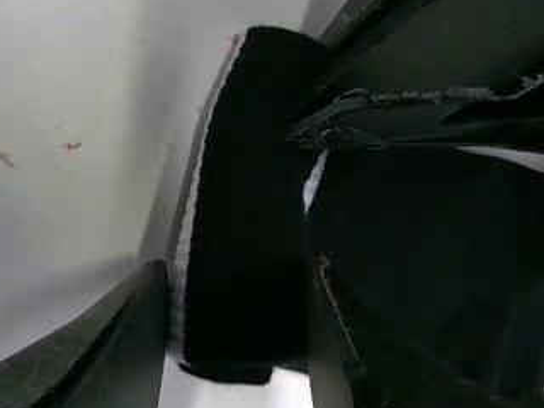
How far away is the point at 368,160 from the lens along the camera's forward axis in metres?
0.174

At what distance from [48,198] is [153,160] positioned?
24mm

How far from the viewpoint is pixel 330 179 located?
0.170m

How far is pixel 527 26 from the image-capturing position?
8.3 cm

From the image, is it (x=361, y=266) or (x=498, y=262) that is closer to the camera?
(x=361, y=266)

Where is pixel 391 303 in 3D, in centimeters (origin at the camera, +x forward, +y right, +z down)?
(19.5, 3.5, 2.9)

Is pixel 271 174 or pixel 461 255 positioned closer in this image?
pixel 271 174

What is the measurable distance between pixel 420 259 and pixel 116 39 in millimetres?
108

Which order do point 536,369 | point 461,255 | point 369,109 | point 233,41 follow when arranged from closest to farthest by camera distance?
1. point 369,109
2. point 233,41
3. point 461,255
4. point 536,369

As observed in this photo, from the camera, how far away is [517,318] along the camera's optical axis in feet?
0.735

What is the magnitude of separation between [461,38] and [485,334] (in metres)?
0.142

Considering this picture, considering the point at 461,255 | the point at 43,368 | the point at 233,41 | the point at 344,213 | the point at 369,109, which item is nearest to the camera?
the point at 43,368

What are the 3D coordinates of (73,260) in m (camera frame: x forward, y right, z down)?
(0.146, -0.044, 0.012)

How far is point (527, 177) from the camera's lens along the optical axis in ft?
0.685

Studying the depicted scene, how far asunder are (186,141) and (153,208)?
1.7 centimetres

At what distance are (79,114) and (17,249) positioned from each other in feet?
0.102

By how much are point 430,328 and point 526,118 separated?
10.0cm

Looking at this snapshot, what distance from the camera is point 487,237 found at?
0.208 meters

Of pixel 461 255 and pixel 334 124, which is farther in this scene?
pixel 461 255

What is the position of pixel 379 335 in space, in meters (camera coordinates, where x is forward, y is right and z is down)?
(0.101, 0.016, 0.020)

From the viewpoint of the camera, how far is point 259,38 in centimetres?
14.5

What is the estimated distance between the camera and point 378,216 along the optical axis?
7.17 inches

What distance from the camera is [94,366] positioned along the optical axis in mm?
89
